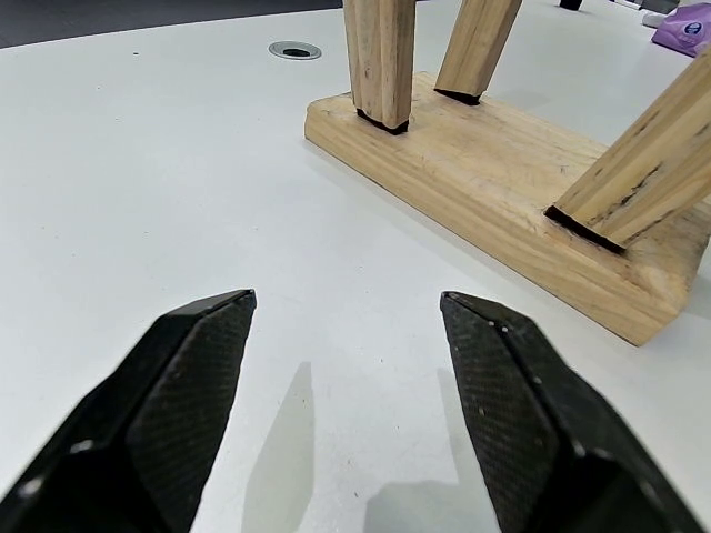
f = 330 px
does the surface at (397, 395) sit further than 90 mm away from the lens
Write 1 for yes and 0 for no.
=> 1
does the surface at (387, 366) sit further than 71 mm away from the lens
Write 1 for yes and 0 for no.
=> 1
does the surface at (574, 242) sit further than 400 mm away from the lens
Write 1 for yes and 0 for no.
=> 0
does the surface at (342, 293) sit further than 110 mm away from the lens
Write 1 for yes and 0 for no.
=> 1
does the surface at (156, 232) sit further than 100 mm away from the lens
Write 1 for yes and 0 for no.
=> 1
